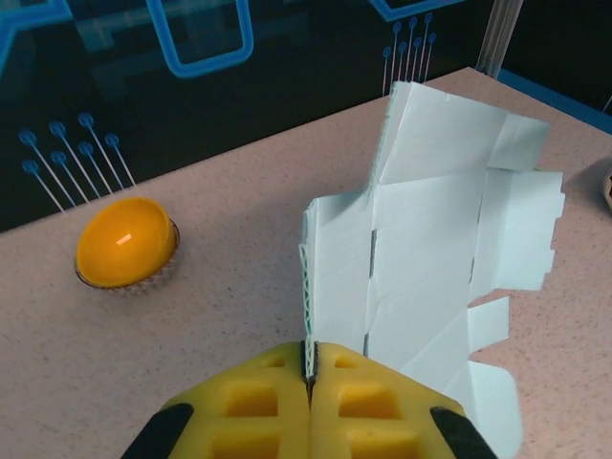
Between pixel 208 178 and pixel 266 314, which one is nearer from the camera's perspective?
pixel 266 314

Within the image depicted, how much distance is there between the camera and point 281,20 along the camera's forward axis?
0.556 metres

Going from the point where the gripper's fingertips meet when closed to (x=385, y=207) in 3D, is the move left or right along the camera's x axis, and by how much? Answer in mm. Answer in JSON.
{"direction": "right", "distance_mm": 31}

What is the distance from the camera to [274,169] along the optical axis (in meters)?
0.606

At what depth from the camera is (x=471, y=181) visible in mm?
207

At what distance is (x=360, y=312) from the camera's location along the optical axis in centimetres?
14.8

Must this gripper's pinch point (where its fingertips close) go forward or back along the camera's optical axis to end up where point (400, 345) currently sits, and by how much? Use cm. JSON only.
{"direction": "forward", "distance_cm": 9.3}

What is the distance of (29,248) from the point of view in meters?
0.518

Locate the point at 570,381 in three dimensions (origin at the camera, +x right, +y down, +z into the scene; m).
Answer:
(0.258, 0.148, 0.359)

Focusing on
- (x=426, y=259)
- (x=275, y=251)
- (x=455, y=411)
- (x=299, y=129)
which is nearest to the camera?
(x=455, y=411)

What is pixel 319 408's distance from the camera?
0.061 metres

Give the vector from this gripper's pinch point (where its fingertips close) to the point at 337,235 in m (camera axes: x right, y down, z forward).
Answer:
(0.009, -0.032, 0.031)

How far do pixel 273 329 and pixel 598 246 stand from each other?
1.375ft

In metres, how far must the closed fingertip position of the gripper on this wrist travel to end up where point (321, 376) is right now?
0.022

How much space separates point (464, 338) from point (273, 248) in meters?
0.283

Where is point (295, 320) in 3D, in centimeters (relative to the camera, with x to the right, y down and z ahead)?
(-1.1, 10.3, 42.0)

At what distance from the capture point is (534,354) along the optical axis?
37.9cm

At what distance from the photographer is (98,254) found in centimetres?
42.4

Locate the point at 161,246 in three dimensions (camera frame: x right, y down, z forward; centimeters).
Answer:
(-16.5, 2.0, 42.4)

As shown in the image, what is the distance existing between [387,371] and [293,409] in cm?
2.3

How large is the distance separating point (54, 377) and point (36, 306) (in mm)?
108

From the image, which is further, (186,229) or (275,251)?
(186,229)

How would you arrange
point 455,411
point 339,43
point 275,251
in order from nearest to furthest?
point 455,411
point 275,251
point 339,43

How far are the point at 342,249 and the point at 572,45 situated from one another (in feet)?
2.652

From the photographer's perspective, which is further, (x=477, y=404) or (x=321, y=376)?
(x=477, y=404)

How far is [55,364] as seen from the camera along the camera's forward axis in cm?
39.9

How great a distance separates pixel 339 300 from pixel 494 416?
9.39 inches
